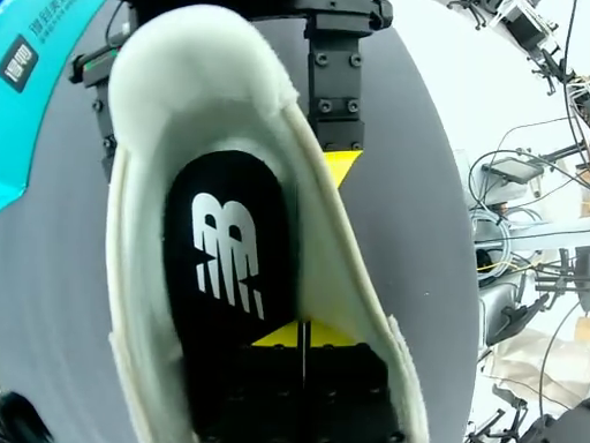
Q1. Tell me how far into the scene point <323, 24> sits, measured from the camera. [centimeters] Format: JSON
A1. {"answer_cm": 6.6}

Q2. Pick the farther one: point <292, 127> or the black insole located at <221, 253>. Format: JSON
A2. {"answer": "black insole located at <221, 253>"}

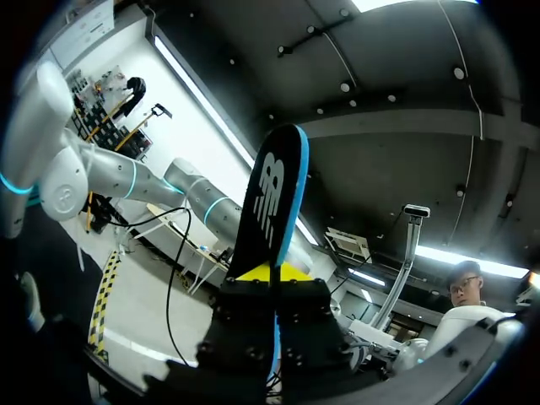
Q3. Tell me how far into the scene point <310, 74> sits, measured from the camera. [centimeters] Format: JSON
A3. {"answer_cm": 187.6}

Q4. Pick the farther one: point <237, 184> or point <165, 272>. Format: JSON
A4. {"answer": "point <237, 184>"}

